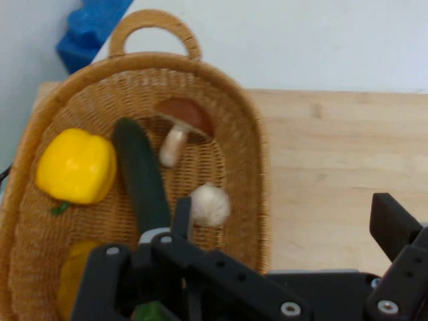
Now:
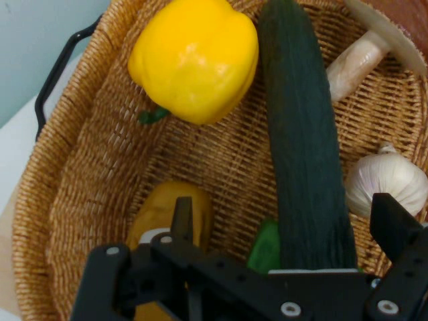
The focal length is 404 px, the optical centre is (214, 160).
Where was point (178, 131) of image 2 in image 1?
[81, 213]
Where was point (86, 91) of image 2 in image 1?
[13, 204]
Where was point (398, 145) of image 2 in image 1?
[216, 180]
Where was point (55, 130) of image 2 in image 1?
[1, 230]
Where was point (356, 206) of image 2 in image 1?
[193, 220]
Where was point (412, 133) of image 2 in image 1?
[222, 171]
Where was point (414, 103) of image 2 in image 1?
[218, 154]
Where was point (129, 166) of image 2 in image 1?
[53, 245]
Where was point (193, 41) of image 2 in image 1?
[70, 158]
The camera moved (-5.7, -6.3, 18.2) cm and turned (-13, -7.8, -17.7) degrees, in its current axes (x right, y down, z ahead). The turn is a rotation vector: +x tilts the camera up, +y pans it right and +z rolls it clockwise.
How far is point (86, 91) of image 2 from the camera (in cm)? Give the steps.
In image 1: (13, 204)
Lens distortion: small
Corrected for the turn = (13, 204) rotated by (13, 7.8, 17.7) degrees = (84, 61)
Disparity in y = 61 − 91 = -30 px
Pixels from centre = 61 − 160 = -99 px
Depth = (focal length × move down − pixels from centre × move ahead) ÷ disparity = (404 × (-6.3) − (-99) × 18.2) ÷ (-30) = (-2545.2 − (-1801.8)) ÷ (-30) = -743.4 ÷ (-30) = 24.8 cm
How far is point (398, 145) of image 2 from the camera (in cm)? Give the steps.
In image 1: (216, 180)
Lens distortion: small
Corrected for the turn = (216, 180) rotated by (13, 7.8, 17.7) degrees = (279, 97)
Disparity in x = 279 − 398 = -119 px
Pixels from centre = 279 − 214 = 65 px
Depth = (focal length × move right − pixels from centre × move ahead) ÷ disparity = (404 × (-5.7) − 65 × 18.2) ÷ (-119) = (-2302.8 − 1183) ÷ (-119) = -3485.8 ÷ (-119) = 29.3 cm
